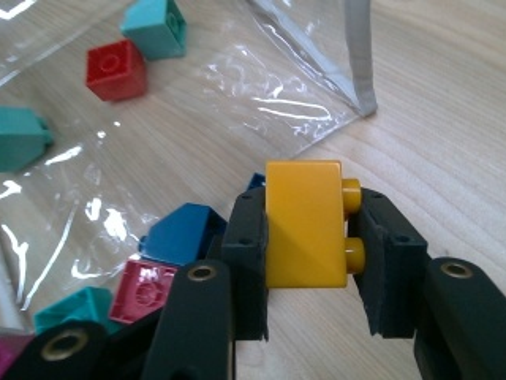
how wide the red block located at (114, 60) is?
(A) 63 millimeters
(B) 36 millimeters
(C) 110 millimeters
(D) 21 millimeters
B
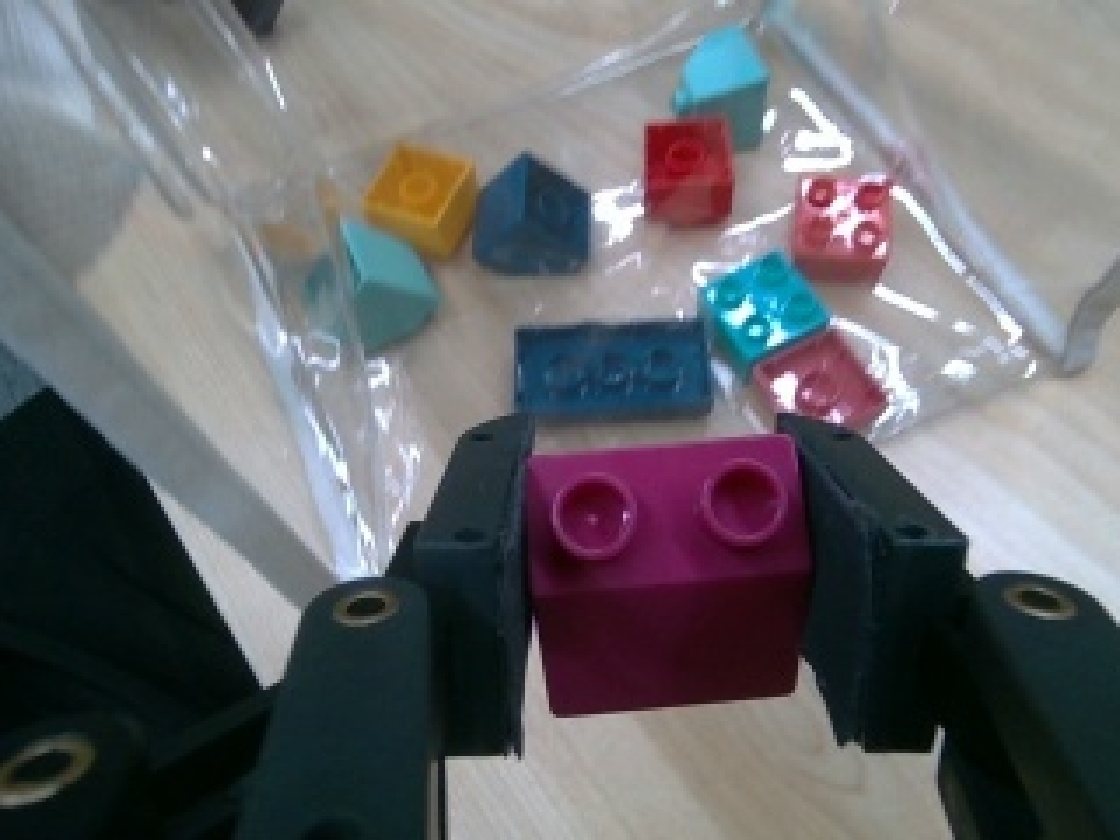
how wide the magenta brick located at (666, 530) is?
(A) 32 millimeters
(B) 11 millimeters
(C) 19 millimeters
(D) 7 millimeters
A
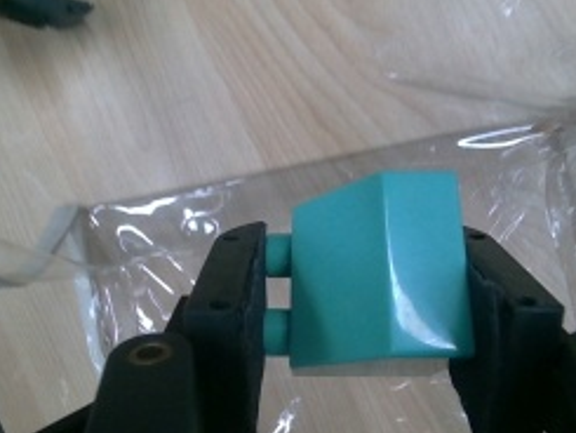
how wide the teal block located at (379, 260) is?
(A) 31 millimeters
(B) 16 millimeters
A
